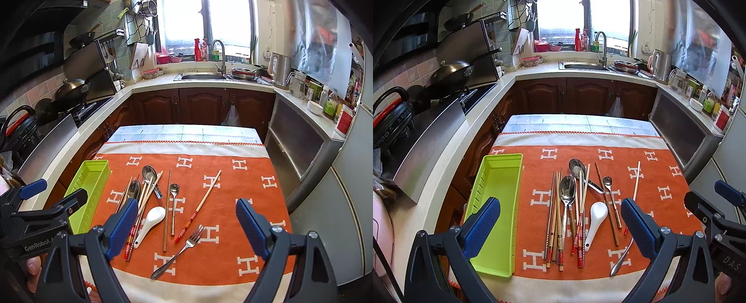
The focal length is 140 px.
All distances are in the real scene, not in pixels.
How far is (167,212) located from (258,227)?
0.904 feet

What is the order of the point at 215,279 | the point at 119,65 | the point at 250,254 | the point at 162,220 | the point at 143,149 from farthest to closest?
1. the point at 119,65
2. the point at 143,149
3. the point at 162,220
4. the point at 250,254
5. the point at 215,279

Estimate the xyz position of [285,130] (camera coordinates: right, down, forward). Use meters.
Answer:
(0.656, -0.204, 0.770)

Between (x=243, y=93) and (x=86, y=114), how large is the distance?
103.5cm

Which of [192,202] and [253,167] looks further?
[253,167]

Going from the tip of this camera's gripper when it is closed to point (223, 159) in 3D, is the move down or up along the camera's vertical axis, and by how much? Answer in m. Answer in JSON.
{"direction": "up", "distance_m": 0.039}

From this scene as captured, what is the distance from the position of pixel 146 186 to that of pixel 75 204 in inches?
10.88

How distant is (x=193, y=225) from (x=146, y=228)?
0.350ft

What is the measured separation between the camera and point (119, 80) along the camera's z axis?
931 mm

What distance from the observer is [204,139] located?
0.540m

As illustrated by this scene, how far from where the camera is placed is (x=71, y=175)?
424 mm

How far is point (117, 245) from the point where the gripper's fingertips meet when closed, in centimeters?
7.6

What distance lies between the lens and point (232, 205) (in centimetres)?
32.9

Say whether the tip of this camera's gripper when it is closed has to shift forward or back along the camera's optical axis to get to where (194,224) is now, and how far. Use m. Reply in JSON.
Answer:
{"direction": "forward", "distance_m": 0.172}

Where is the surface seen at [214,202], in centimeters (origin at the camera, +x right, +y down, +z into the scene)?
(6.8, 10.3, 33.9)

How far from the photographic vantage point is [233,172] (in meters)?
0.405

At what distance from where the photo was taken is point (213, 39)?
41.43 inches

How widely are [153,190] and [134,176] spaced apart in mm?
88

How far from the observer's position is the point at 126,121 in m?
0.899

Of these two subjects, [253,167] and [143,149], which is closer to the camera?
[253,167]

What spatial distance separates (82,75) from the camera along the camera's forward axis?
0.674m

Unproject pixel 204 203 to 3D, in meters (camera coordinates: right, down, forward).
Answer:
(0.043, 0.104, 0.340)

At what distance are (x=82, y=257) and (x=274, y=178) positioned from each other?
0.581 metres

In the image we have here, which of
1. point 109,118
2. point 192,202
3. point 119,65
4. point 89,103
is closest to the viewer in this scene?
point 192,202

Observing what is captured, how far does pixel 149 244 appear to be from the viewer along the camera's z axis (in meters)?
0.266

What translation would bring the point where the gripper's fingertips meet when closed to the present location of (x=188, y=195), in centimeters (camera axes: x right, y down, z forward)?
(0.3, 5.1, 23.1)
